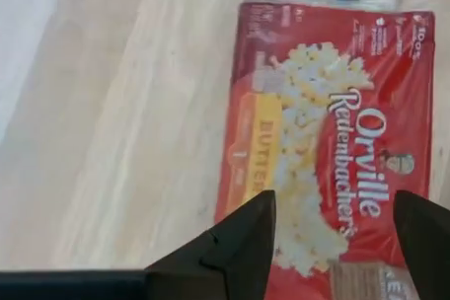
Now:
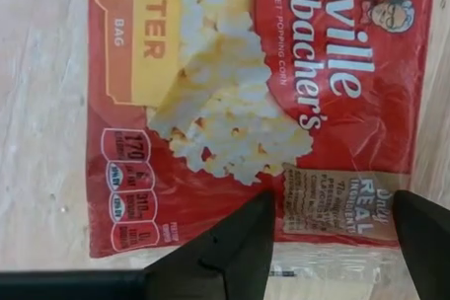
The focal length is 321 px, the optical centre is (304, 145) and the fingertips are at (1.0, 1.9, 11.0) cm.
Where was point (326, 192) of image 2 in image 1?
[366, 285]
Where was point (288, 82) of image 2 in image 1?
[333, 205]
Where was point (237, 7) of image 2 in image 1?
[306, 162]
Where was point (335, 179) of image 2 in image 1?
[367, 272]
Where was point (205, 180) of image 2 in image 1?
[275, 273]
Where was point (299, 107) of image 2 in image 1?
[339, 222]
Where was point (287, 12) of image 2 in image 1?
[333, 163]
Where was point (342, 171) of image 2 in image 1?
[371, 263]
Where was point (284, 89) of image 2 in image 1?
[330, 210]
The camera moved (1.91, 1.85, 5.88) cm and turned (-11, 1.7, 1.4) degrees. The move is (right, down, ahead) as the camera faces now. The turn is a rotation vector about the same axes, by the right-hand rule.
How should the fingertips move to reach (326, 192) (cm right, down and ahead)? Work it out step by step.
Match in image 1: (366, 285)
Lens distortion: small
With the camera's turn undone = (366, 285) rotated by (11, -1.7, -1.4) degrees = (355, 215)
Parallax in x = 355 − 326 = 29 px
Pixels from centre = 355 − 304 = 51 px
Depth = (focal length × move right − pixels from centre × move ahead) / parallax = (321 × 1.91 − 51 × 5.88) / 29 = (613.11 − 299.88) / 29 = 313.23 / 29 = 10.8 cm
Right of the camera = (x − centre x) × depth / focal length = (326 − 304) × 10.8 / 321 = 0.7 cm
Down from the camera = (y − centre y) × depth / focal length = (192 − 145) × 10.8 / 321 = 1.6 cm
From the fingertips = (right, down, depth) − fingertips = (0.7, 1.6, 10.8) − (1.0, 1.9, 11.0) = (-0.3, -0.3, -0.2) cm
Would the fingertips close on that exact spot? yes
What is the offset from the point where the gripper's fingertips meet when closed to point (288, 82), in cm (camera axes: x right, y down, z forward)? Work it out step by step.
Match in image 1: (333, 205)
Lens distortion: small
With the camera's turn undone = (333, 205) rotated by (11, -1.7, -1.4) degrees = (324, 142)
Parallax in y = 142 − 82 = 60 px
Pixels from centre = 142 − 145 = -3 px
Depth = (focal length × move down − pixels from centre × move ahead) / parallax = (321 × 1.85 − (-3) × 5.88) / 60 = (593.85 − (-17.64)) / 60 = 611.49 / 60 = 10.2 cm
Right of the camera = (x − centre x) × depth / focal length = (288 − 304) × 10.2 / 321 = -0.5 cm
Down from the camera = (y − centre y) × depth / focal length = (82 − 145) × 10.2 / 321 = -2.0 cm
From the fingertips = (right, down, depth) − fingertips = (-0.5, -2.0, 10.2) − (1.0, 1.9, 11.0) = (-1.5, -3.9, -0.8) cm
Would the fingertips close on that exact spot? no
